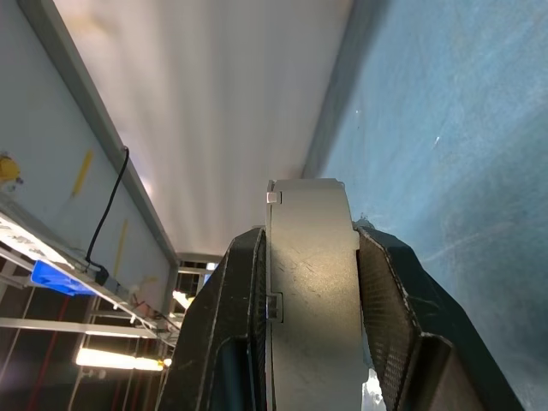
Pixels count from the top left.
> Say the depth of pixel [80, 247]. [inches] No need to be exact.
25 inches
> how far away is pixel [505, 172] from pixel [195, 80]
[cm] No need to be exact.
60 centimeters
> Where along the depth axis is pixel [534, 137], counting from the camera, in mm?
116 millimeters
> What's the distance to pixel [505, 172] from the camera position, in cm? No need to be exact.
13 centimeters
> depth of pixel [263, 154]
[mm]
843 millimeters
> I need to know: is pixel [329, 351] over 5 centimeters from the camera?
Yes
